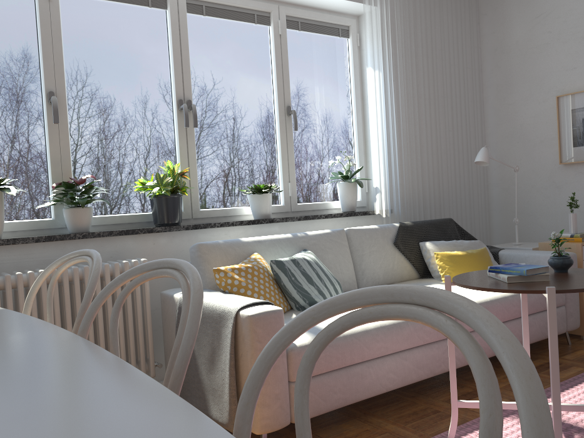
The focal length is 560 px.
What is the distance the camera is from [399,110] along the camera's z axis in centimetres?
414

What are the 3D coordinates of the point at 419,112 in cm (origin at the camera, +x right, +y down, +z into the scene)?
(98, -82, 425)

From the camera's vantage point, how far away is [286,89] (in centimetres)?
392

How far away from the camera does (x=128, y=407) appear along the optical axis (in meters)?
0.69

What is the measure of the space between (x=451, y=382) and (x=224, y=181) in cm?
202

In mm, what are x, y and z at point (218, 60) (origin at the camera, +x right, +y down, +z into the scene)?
(-483, -1046, 3665)

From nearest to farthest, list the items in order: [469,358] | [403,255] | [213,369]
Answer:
[469,358]
[213,369]
[403,255]

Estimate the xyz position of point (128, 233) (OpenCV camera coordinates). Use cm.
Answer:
(-89, 8, 301)

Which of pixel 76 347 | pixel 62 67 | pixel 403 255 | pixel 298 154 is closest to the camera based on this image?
pixel 76 347

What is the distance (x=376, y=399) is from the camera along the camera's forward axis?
281cm

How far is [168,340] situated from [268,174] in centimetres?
145

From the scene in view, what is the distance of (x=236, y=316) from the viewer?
2265mm

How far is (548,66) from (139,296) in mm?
3543

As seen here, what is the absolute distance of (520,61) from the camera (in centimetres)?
454

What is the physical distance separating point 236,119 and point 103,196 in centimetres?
104

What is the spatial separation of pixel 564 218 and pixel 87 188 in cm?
348

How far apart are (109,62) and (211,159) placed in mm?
840

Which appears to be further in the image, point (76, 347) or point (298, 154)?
point (298, 154)

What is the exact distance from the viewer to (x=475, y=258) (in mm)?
3504

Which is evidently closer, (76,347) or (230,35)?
(76,347)

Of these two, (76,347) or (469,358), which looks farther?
(76,347)

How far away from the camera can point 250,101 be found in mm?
3797

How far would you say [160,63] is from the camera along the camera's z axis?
3437 mm
